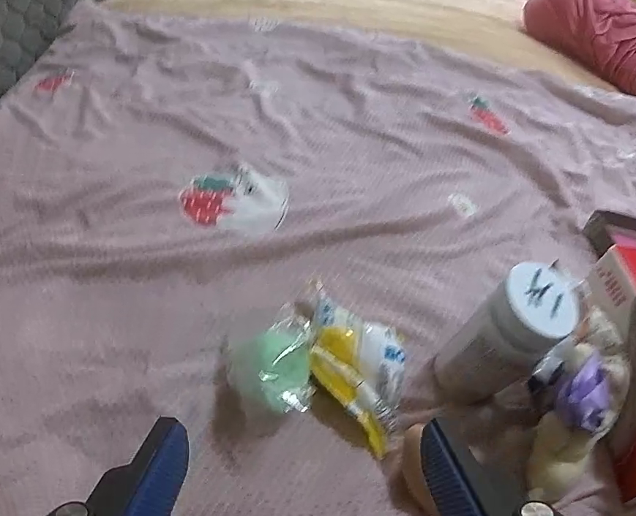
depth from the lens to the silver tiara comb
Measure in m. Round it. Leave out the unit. can't see any silver tiara comb
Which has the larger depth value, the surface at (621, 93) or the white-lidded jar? surface at (621, 93)
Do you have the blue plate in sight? nope
